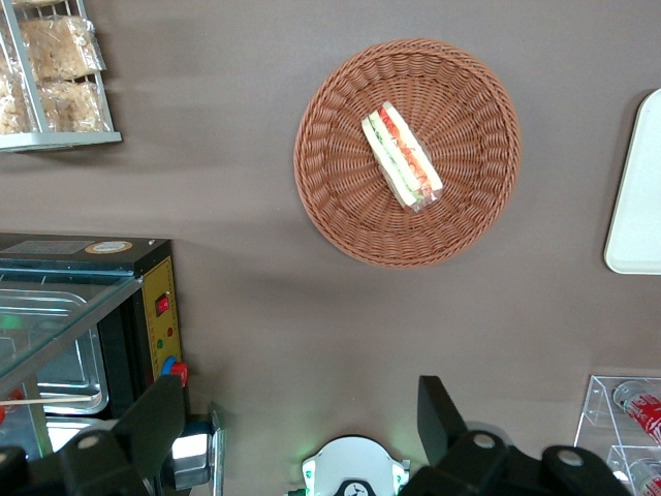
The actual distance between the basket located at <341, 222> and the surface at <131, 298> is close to 296 mm.
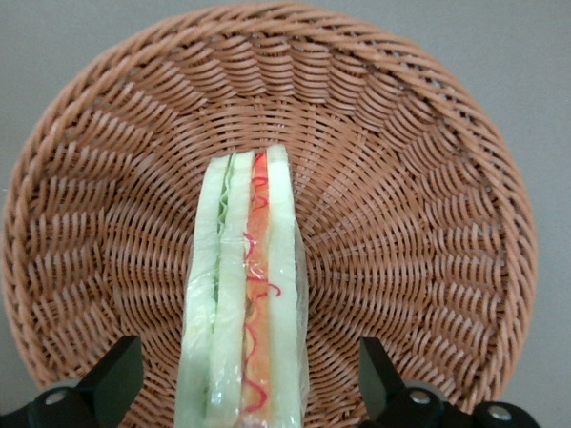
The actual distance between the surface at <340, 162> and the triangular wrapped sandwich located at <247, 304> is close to 112 mm.
